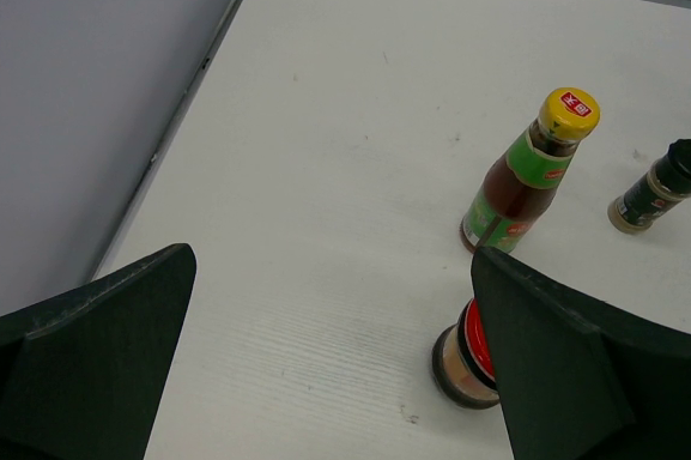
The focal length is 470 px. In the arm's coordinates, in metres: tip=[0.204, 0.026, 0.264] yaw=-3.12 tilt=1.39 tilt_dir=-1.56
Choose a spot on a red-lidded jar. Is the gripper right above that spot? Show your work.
Red-lidded jar: at (464, 369)
Spot straight below the gripper: (336, 378)
Gap right in the picture ≈ 0.080 m
Gap up in the picture ≈ -0.008 m
Picture right, in the arm's axes = (cos(yaw), sin(yaw)) = (cos(-3.12), sin(-3.12)) = (-1.000, -0.022)
Picture up, in the arm's axes = (-sin(yaw), cos(yaw)) = (0.022, -1.000)
Move = gap right × picture right + gap up × picture up = 0.080 × (-1.000, -0.022) + (-0.008) × (0.022, -1.000) = (-0.080, 0.006) m
Target = tip + move = (0.204, 0.026) + (-0.080, 0.006) = (0.124, 0.032) m
Length of the move = √((-0.080)² + 0.006²) = 0.080 m
Lined up (within 0.02 m)? 0.080 ≥ 0.02, so no
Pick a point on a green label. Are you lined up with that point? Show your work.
Green label: at (538, 169)
Spot straight below the gripper: (336, 378)
Gap right in the picture ≈ 0.128 m
Gap up in the picture ≈ 0.105 m
Picture right, in the arm's axes = (cos(yaw), sin(yaw)) = (cos(-3.12), sin(-3.12)) = (-1.000, -0.022)
Picture up, in the arm's axes = (-sin(yaw), cos(yaw)) = (0.022, -1.000)
Move = gap right × picture right + gap up × picture up = 0.128 × (-1.000, -0.022) + 0.105 × (0.022, -1.000) = (-0.126, -0.108) m
Target = tip + move = (0.204, 0.026) + (-0.126, -0.108) = (0.078, -0.082) m
Length of the move = √((-0.126)² + (-0.108)²) = 0.166 m
Lined up (within 0.02 m)? 0.166 ≥ 0.02, so no
